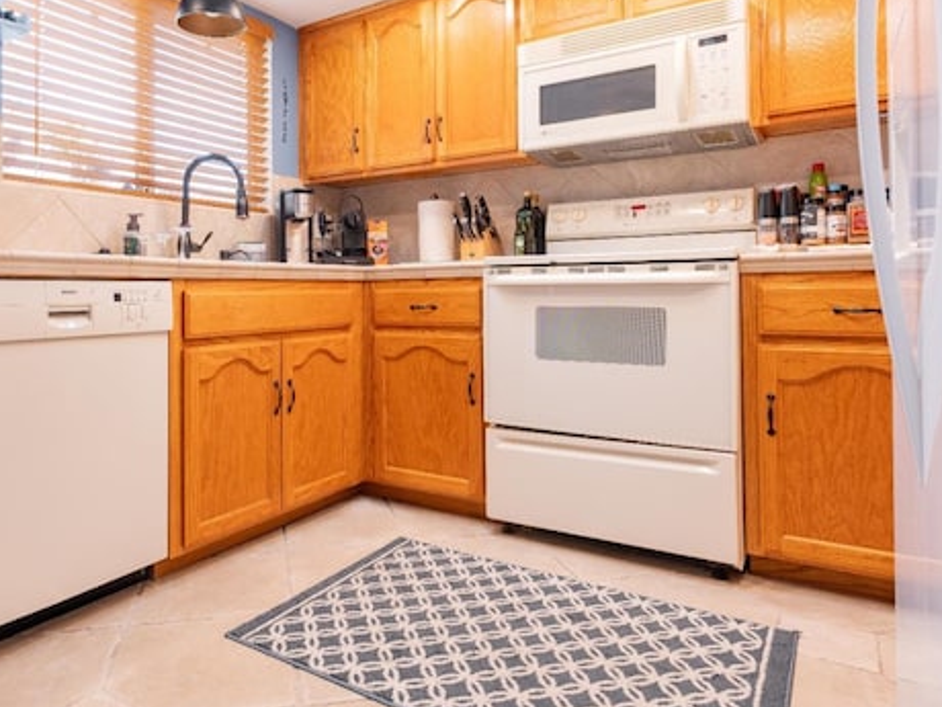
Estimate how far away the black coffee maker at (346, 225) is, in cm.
335.7
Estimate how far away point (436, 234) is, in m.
3.07
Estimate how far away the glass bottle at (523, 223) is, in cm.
283.6
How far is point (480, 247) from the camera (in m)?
2.96
